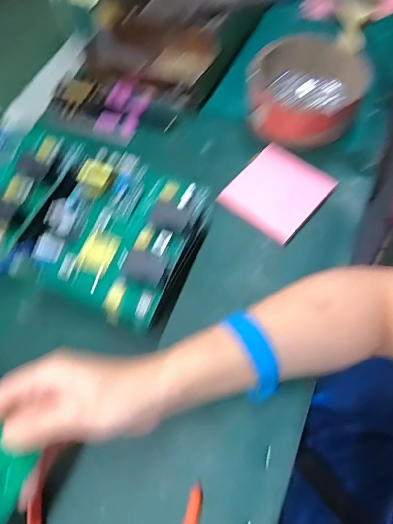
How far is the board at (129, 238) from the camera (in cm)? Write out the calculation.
Edge pixels: (51, 201), (190, 269)
True size ≈ 13.0 cm
Size in pixels = √((190 − 51)² + (269 − 201)²) = 155 px
Focal length ≈ 380 px
Distance from the camera = focal length × true size / size in pixels = 380 × 13.0 / 155 = 31.9 cm
